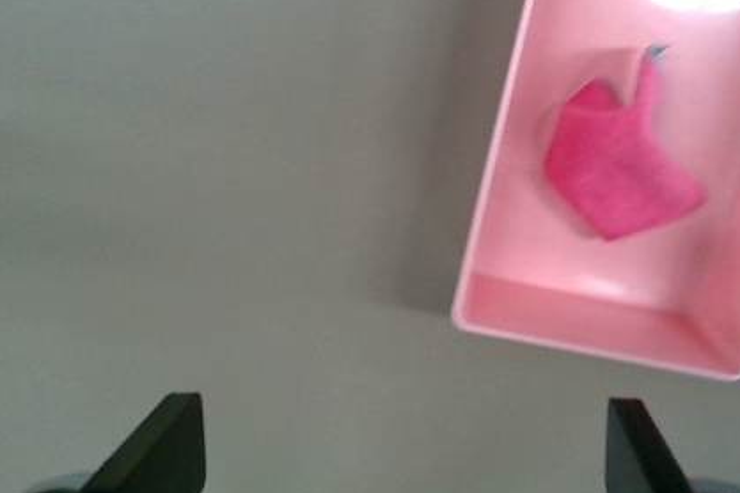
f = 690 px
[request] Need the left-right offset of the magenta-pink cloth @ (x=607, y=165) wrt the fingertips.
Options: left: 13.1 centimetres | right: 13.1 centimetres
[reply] right: 13.1 centimetres
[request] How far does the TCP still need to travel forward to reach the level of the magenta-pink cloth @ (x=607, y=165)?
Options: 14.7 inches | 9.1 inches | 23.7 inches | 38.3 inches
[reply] 14.7 inches
